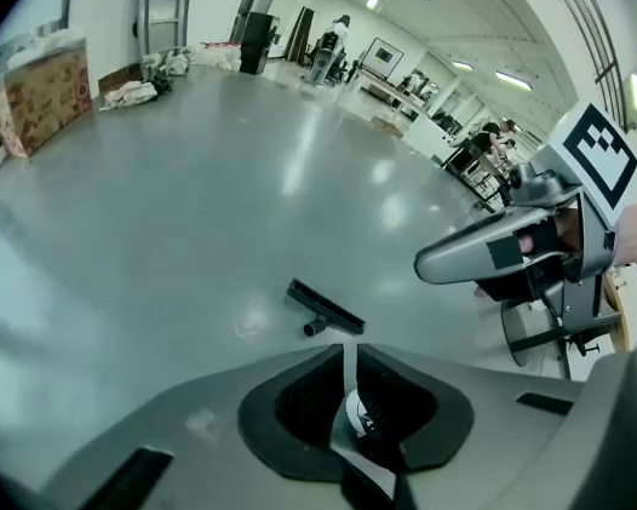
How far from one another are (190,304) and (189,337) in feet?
0.260

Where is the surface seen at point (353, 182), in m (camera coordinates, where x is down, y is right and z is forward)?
(-0.391, 0.177, 0.931)

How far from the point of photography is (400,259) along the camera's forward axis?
2.451 feet

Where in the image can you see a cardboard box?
(41, 87)

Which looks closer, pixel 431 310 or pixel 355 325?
pixel 355 325

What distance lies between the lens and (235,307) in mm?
450

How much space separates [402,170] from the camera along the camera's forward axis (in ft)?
4.376

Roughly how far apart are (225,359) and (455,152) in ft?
11.427

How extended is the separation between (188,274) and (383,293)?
609 millimetres

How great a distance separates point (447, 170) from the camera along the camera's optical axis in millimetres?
2315

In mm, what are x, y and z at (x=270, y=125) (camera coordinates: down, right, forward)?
(-772, -308, 976)

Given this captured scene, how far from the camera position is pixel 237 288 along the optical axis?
1.559ft

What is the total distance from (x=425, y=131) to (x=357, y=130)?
3770mm

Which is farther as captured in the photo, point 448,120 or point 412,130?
point 448,120

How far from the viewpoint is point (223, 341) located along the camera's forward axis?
0.400m

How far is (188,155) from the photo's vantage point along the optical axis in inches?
25.44

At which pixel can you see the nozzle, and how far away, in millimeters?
(326, 307), 501 millimeters

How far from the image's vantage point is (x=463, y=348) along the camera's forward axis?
1.983 ft

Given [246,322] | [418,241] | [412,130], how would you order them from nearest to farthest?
[246,322] → [418,241] → [412,130]
